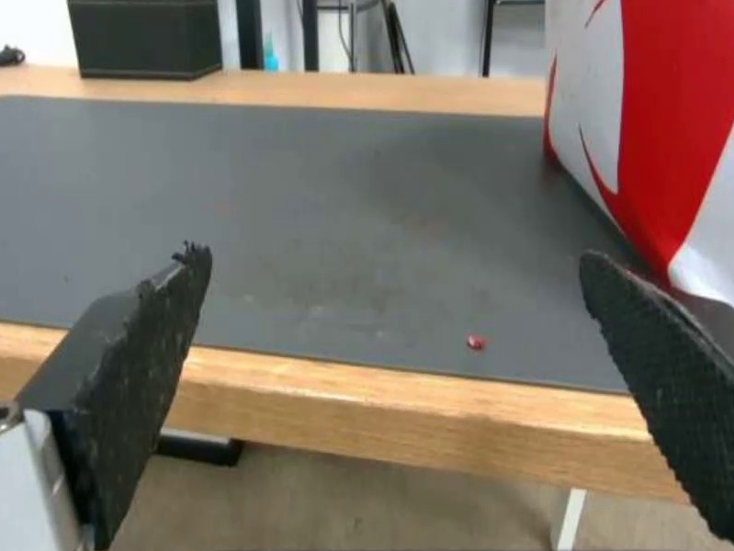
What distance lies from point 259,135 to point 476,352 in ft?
1.081

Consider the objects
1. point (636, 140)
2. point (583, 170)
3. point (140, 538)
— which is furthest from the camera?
point (140, 538)

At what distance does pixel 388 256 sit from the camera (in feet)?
0.911

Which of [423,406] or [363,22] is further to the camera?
[363,22]

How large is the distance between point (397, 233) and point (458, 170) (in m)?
0.116

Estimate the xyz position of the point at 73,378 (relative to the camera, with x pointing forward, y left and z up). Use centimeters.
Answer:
(7.5, 5.0, -1.3)

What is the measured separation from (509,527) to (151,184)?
0.976 meters

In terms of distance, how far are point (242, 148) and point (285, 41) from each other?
120.8 cm

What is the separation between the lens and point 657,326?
0.320 ft

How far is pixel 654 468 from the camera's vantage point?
0.190 meters

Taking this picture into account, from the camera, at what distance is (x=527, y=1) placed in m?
2.565

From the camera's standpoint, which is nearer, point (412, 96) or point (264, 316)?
point (264, 316)

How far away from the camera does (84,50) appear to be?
0.721 metres

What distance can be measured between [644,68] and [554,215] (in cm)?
12.5

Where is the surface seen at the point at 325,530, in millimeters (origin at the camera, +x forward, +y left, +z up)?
(1038, 95, -439)

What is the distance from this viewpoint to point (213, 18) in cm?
78.5

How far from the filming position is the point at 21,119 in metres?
0.515

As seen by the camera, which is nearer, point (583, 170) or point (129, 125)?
point (583, 170)

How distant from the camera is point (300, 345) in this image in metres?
0.220

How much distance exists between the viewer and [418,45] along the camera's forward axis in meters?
2.923

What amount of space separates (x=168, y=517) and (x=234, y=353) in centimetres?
102.3

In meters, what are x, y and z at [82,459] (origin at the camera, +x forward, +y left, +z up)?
(0.073, 0.047, -0.023)

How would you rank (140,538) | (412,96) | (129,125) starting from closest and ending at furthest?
(129,125)
(412,96)
(140,538)
